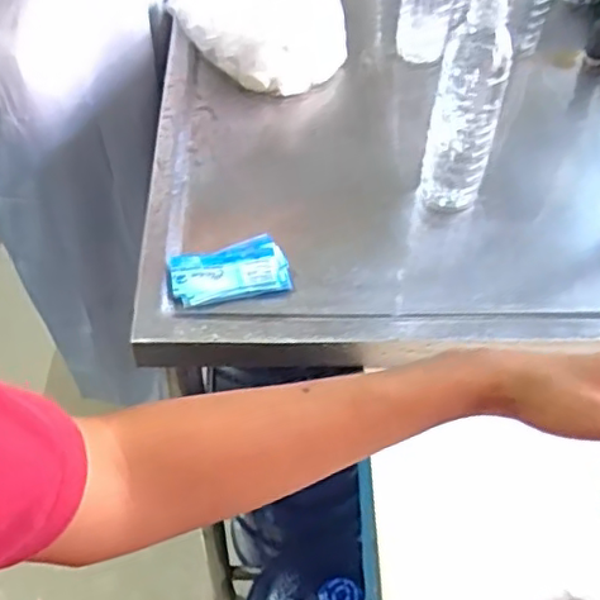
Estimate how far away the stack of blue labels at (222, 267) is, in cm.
69.0
